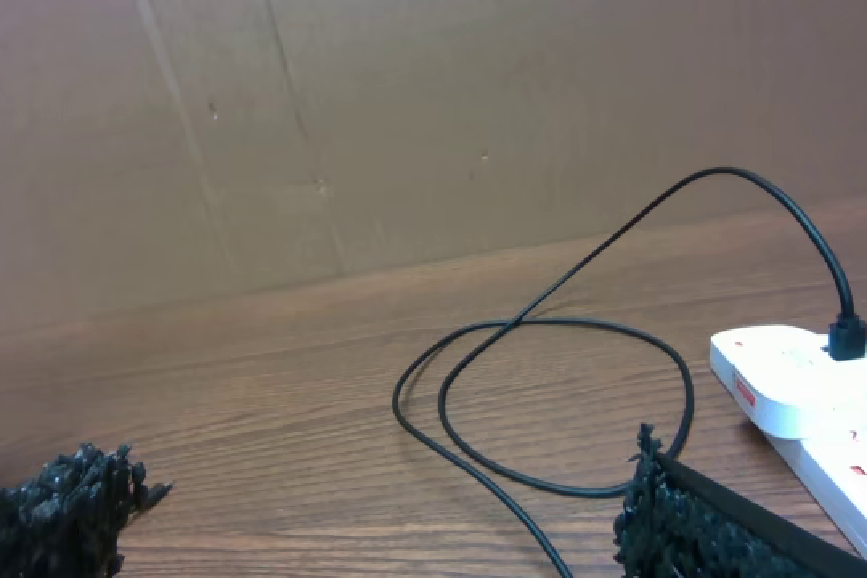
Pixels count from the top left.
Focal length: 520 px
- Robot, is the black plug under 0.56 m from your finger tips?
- Yes.
